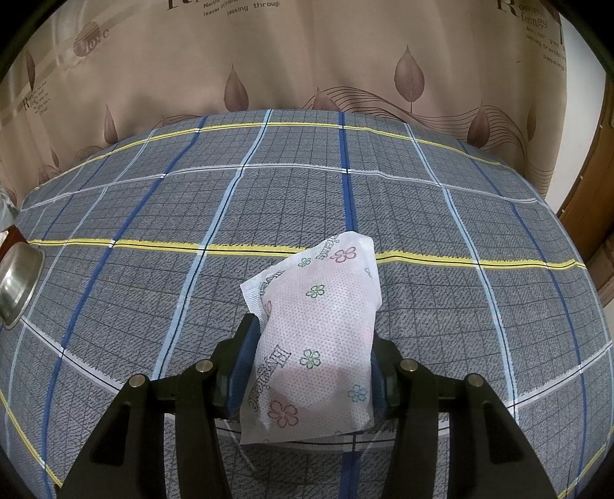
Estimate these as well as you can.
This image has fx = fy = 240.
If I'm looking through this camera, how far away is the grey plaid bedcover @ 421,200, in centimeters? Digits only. 19.1
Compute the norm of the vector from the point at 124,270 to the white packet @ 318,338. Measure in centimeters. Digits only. 15.6
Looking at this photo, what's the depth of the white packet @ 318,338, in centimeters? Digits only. 8.9
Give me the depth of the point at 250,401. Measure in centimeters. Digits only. 8.3
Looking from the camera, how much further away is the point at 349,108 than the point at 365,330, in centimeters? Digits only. 21.5
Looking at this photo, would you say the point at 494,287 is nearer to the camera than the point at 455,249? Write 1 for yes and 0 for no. 1
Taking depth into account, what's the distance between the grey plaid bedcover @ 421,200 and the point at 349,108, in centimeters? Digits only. 21.4
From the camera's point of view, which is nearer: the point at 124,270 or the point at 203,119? point at 124,270
